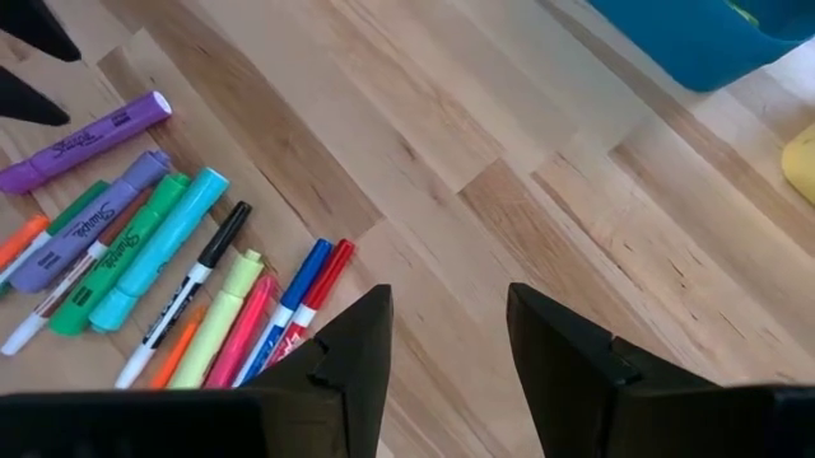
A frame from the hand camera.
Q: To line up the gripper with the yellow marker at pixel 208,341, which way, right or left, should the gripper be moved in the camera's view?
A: left
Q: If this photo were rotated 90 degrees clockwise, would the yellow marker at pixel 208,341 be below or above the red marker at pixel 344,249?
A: above
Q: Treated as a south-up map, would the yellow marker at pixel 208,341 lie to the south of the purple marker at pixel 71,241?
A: no
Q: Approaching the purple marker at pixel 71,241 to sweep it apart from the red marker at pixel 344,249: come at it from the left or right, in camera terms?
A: right
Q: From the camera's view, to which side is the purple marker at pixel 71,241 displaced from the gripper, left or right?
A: left
